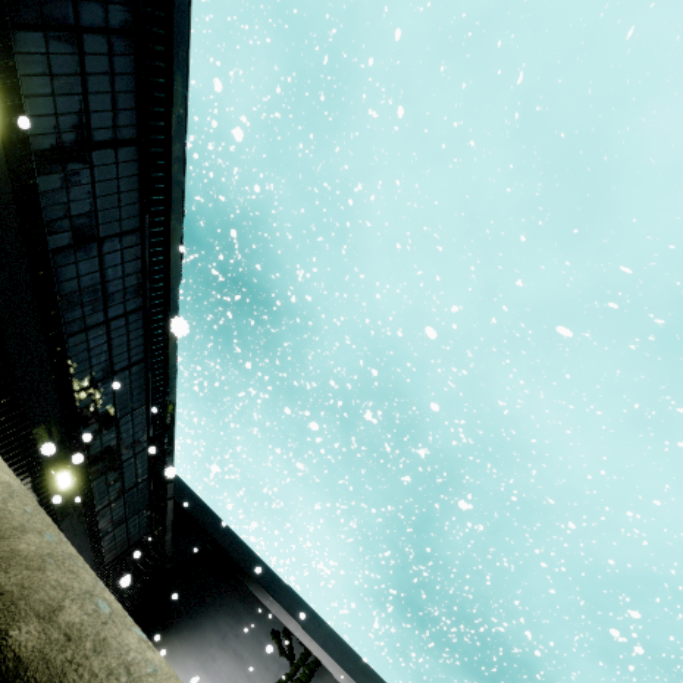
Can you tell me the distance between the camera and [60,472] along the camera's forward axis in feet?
25.7

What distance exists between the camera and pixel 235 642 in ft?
50.4

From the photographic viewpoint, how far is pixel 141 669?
2.00 metres

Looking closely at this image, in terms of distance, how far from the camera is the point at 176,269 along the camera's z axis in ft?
24.8

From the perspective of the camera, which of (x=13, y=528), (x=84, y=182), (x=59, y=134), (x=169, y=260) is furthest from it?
(x=169, y=260)

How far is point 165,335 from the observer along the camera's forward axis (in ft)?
27.5

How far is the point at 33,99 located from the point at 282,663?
17.2m

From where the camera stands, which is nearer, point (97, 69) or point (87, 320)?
point (97, 69)

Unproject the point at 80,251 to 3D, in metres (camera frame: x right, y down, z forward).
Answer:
(-3.61, -1.22, 6.29)

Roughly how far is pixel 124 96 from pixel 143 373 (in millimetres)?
4796

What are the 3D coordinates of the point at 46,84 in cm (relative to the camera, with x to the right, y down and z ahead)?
(-316, -273, 497)

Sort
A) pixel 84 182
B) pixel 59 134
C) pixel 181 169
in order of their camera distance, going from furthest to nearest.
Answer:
pixel 181 169 → pixel 84 182 → pixel 59 134

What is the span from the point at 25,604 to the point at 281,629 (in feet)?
55.4

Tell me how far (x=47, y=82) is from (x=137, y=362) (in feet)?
15.3

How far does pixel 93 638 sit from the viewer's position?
198 centimetres

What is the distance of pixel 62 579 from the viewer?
2.16 metres

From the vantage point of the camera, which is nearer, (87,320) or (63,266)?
(63,266)

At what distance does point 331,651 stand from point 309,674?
1.16 m

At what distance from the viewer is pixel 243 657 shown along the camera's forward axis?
15.1m

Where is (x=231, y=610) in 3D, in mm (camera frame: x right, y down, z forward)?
(-4009, 9735, 16114)

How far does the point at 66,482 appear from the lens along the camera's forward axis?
8.03 meters

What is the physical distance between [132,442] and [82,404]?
207 cm

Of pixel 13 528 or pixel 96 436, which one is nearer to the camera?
pixel 13 528
